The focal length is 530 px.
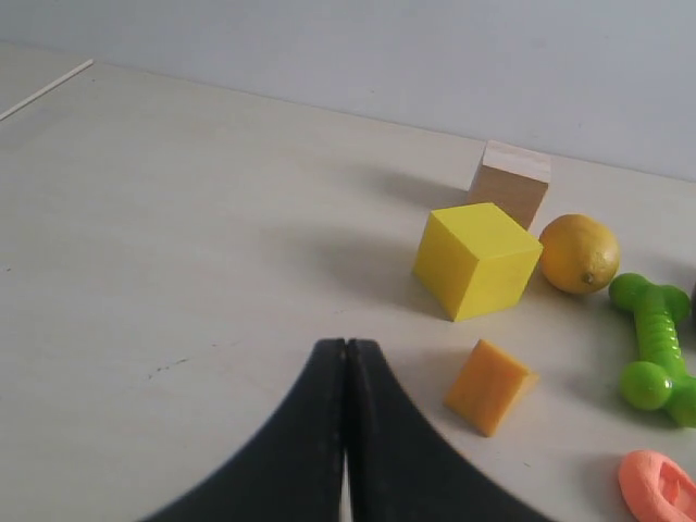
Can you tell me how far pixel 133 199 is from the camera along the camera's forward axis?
449 mm

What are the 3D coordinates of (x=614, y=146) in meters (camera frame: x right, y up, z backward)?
(0.323, 0.109, -0.649)

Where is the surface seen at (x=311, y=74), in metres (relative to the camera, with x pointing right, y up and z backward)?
(-0.041, 0.195, -0.645)

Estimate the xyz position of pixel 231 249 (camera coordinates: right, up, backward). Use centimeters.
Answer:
(-8.9, -1.0, -41.6)

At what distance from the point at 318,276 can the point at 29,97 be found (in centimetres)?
38.8

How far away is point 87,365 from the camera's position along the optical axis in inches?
12.26

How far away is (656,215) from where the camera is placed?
0.572m

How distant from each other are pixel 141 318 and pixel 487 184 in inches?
12.04

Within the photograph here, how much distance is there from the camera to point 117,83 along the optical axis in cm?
62.9

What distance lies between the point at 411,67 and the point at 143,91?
0.311m

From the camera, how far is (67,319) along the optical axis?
0.336 metres

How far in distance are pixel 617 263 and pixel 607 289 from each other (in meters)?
0.043

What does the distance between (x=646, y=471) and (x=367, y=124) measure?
46.4 centimetres

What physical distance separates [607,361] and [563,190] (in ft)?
0.838

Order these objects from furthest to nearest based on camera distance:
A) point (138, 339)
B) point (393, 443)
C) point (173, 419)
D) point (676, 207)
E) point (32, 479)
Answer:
point (676, 207), point (138, 339), point (173, 419), point (32, 479), point (393, 443)

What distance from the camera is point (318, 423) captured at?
0.081 metres

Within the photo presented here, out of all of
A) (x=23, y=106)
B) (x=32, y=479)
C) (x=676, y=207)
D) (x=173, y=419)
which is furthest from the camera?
(x=676, y=207)

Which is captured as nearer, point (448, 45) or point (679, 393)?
point (679, 393)

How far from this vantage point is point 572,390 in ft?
1.160

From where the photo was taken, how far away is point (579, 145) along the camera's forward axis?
655mm

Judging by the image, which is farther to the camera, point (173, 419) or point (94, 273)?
point (94, 273)

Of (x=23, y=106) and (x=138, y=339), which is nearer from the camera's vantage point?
(x=138, y=339)

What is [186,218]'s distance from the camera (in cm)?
44.0
